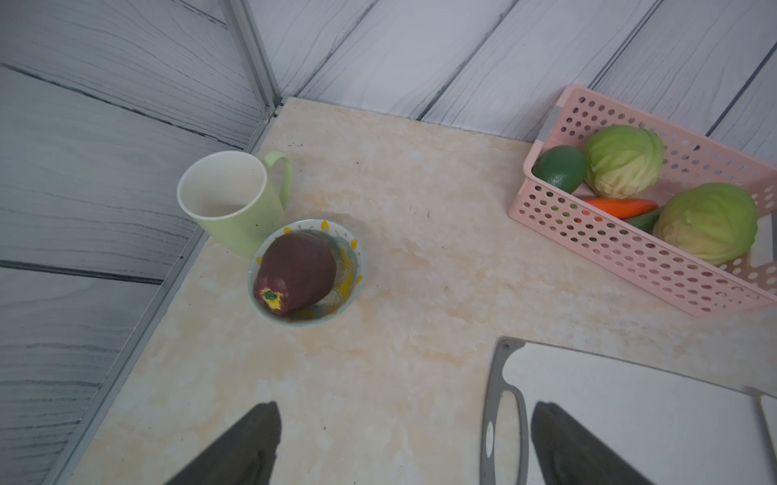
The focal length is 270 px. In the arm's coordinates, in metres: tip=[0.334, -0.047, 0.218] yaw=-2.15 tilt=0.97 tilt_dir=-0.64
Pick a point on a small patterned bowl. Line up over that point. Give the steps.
Small patterned bowl: pixel (357, 259)
Spot straight below the gripper: (377, 406)
Offset right in the picture ~ -0.026 m
Offset up in the picture ~ 0.133 m
Picture right, in the arm's axes = (cos(yaw), sin(yaw)) = (cos(-2.15), sin(-2.15)) = (-0.547, -0.837)
Picture up, in the arm's axes = (-sin(yaw), cos(yaw)) = (0.837, -0.547)
Move = offset right * picture right + offset up * picture up = -0.026 * (-0.547, -0.837) + 0.133 * (0.837, -0.547) = (0.126, -0.051) m
Goal = tip + move = (0.334, -0.047) + (0.126, -0.051) = (0.460, -0.098) m
Distance to move = sqrt(0.126**2 + (-0.051)**2) = 0.136 m
Lined up before the move (within 0.02 m)? 0.136 >= 0.02, so no
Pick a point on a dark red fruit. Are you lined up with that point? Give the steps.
Dark red fruit: pixel (294, 273)
Spot straight below the gripper: (377, 406)
Offset right in the picture ~ -0.082 m
Offset up in the picture ~ 0.103 m
Picture right, in the arm's axes = (cos(yaw), sin(yaw)) = (cos(-2.15), sin(-2.15)) = (-0.547, -0.837)
Picture up, in the arm's axes = (-sin(yaw), cos(yaw)) = (0.837, -0.547)
Move = offset right * picture right + offset up * picture up = -0.082 * (-0.547, -0.837) + 0.103 * (0.837, -0.547) = (0.131, 0.012) m
Goal = tip + move = (0.334, -0.047) + (0.131, 0.012) = (0.465, -0.035) m
Distance to move = sqrt(0.131**2 + 0.012**2) = 0.132 m
Lined up (within 0.02 m)? 0.132 >= 0.02, so no
